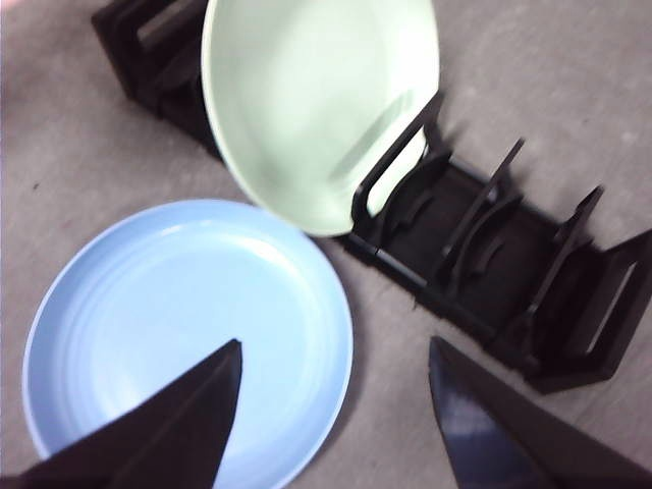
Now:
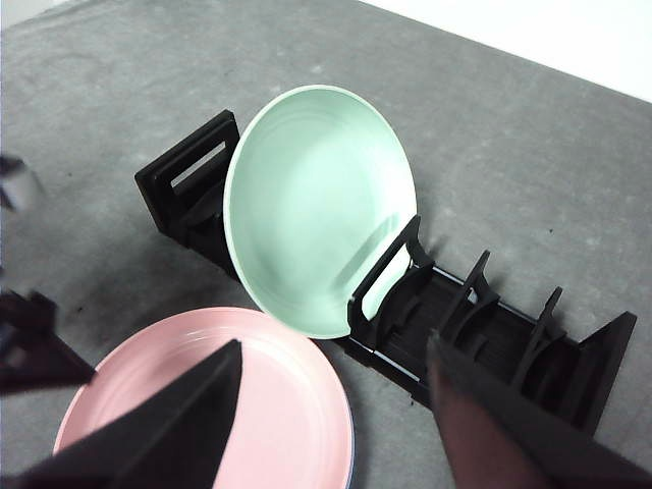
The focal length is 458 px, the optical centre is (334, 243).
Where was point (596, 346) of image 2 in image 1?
[629, 257]
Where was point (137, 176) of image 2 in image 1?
[93, 22]
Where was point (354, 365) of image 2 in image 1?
[354, 263]
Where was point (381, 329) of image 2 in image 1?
[387, 226]
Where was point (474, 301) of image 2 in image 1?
[492, 199]
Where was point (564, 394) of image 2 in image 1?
[586, 306]
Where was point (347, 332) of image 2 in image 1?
[349, 228]
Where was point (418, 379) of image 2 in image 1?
[424, 283]
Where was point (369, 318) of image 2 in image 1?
[374, 213]
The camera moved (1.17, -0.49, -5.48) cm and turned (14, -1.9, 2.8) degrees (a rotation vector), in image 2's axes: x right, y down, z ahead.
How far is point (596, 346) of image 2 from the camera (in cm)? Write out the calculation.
In image 1: (629, 257)
Lens distortion: small
Corrected for the turn = (629, 257) rotated by (-14, 1.9, -2.8) degrees = (665, 358)
Parallax in x = 665 − 596 = 69 px
Pixels from centre = 665 − 334 = 331 px
Depth = (focal length × move right − pixels from centre × move ahead) / parallax = (458 × 1.17 − 331 × (-5.48)) / 69 = (535.86 − (-1813.88)) / 69 = 2349.74 / 69 = 34.1 cm
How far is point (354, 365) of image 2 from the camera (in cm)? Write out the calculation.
In image 1: (354, 263)
Lens distortion: small
Corrected for the turn = (354, 263) rotated by (-14, 1.9, -2.8) degrees = (374, 377)
Parallax in x = 374 − 354 = 20 px
Pixels from centre = 374 − 334 = 40 px
Depth = (focal length × move right − pixels from centre × move ahead) / parallax = (458 × 1.17 − 40 × (-5.48)) / 20 = (535.86 − (-219.2)) / 20 = 755.06 / 20 = 37.8 cm
